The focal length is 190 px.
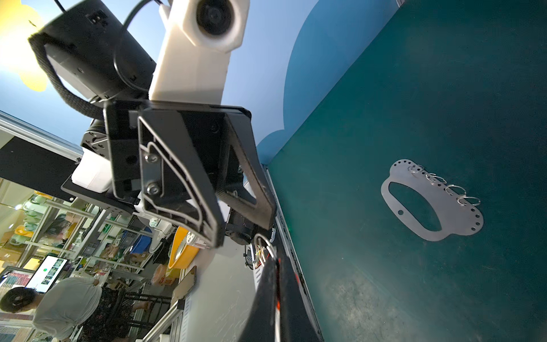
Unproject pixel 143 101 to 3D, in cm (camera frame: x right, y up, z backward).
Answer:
(-8.2, 3.1, -11.8)

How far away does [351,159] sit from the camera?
1.518 ft

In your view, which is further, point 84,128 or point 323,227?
point 84,128

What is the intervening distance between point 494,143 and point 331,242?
0.300m

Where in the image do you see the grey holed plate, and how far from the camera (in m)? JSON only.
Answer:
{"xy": [461, 219], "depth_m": 0.269}

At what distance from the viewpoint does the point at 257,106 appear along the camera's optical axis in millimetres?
692

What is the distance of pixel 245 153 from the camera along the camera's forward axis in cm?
12.3

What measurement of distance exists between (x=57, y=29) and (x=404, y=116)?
1.687ft

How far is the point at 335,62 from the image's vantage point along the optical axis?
661 millimetres

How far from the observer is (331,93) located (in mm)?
668

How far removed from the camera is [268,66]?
2.110 feet

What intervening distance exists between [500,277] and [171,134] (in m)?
0.368

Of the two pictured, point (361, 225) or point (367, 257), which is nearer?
point (367, 257)

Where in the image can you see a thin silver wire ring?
(264,244)

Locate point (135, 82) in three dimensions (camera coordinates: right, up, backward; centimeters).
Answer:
(-11.6, 5.7, -15.9)

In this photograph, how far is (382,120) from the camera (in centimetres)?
45.1

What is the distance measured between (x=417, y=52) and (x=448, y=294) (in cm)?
47.9

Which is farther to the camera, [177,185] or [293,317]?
[177,185]

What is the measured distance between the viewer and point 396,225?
0.325m
